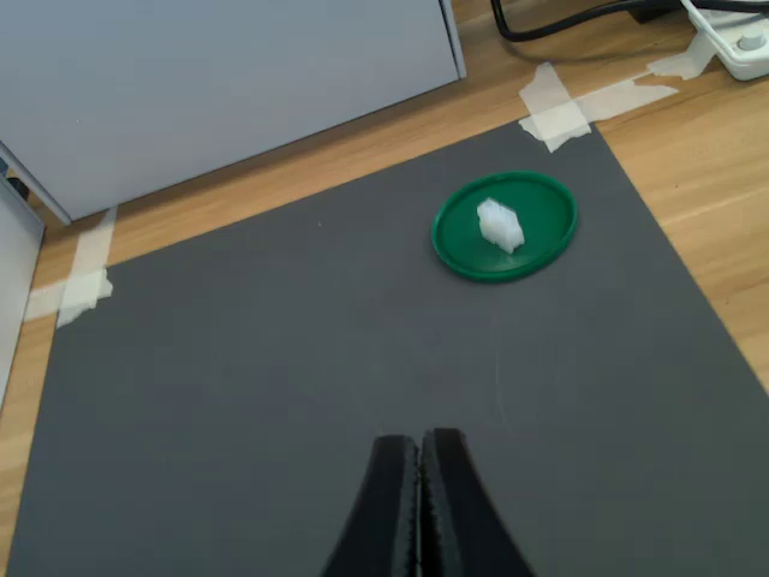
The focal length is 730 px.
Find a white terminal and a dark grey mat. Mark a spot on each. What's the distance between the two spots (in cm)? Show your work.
White terminal: at (499, 225), depth: about 43.0 cm
Dark grey mat: at (240, 385), depth: about 43.4 cm
Offset across the image: about 18.0 cm
Depth offset = 43.4 - 43.0 = 0.4 cm
Total distance = sqrt(offset across the image^2 + depth offset^2) = sqrt(18.0^2 + 0.4^2) = 18.0 cm
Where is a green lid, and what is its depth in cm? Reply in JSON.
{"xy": [547, 228], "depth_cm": 43.5}
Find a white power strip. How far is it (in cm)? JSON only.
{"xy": [739, 41], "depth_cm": 47.3}
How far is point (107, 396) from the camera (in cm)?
46.2
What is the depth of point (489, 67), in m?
0.565
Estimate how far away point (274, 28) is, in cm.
51.0
